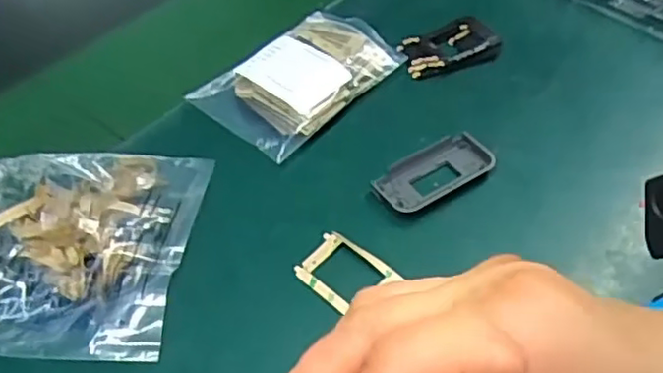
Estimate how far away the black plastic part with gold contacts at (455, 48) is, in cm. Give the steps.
Edges: (406, 66), (498, 35)
Real size ≈ 7.1 cm
Apparent size = sqrt((498 - 406)^2 + (66 - 35)^2) = 97 px
Focal length ≈ 640 px
Distance from the camera = focal length * real size / apparent size = 640 * 7.1 / 97 = 46.8 cm
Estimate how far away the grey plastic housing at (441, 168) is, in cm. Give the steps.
Edges: (383, 200), (482, 145)
Real size ≈ 7.0 cm
Apparent size = sqrt((482 - 383)^2 + (200 - 145)^2) = 113 px
Distance from the camera = focal length * real size / apparent size = 640 * 7.0 / 113 = 39.6 cm
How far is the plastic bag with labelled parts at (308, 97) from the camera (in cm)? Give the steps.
Edges: (230, 132), (366, 22)
Real size ≈ 12.1 cm
Apparent size = sqrt((366 - 230)^2 + (132 - 22)^2) = 175 px
Distance from the camera = focal length * real size / apparent size = 640 * 12.1 / 175 = 44.3 cm
